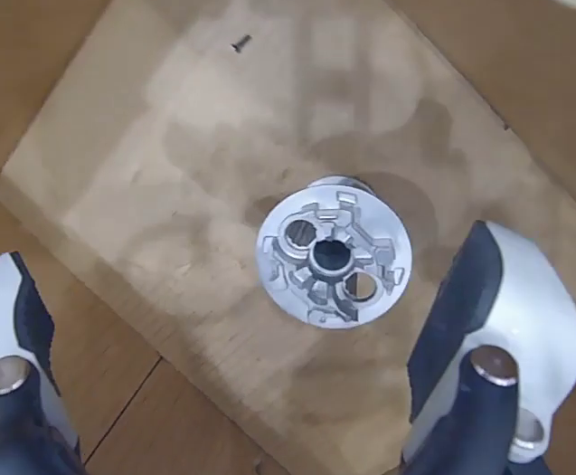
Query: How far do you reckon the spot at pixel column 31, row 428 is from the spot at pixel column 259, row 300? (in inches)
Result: About 6.9 inches apart.
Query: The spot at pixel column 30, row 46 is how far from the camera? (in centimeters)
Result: Estimated at 17.9 centimeters.
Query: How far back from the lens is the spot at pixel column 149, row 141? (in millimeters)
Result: 222 millimeters from the camera.
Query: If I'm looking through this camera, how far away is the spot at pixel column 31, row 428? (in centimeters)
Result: 7.0 centimeters from the camera.
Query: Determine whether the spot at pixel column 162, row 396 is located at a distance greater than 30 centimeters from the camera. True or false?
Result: False
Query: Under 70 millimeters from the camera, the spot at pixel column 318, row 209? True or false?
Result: False
